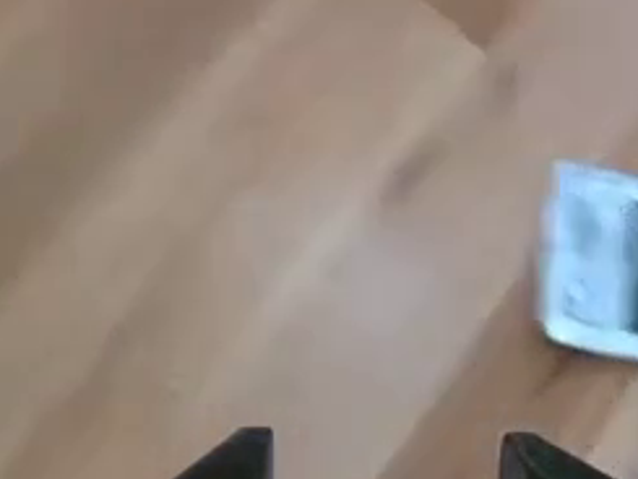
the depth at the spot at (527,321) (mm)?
226
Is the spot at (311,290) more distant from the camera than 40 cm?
No.
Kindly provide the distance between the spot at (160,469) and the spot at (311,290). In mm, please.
57
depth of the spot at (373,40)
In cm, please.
23.2
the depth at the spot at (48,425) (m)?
0.188
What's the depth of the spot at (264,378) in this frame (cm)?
20.4
